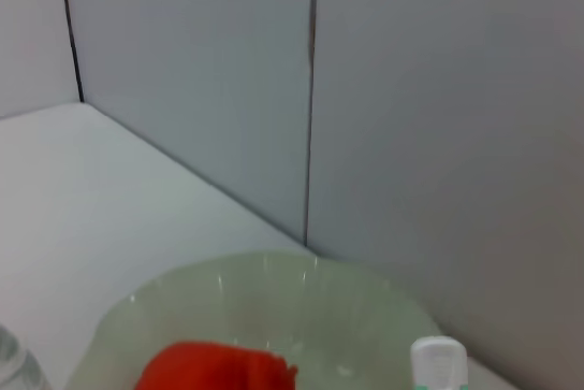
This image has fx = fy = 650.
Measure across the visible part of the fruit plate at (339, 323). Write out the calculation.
Actual size ≈ 19.3 cm
Opposite edges: (93, 338), (415, 338)
Size in pixels = 415 − 93 = 322 px
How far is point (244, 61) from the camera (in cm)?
53.9
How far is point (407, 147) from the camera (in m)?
0.431
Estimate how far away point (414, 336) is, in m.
0.400
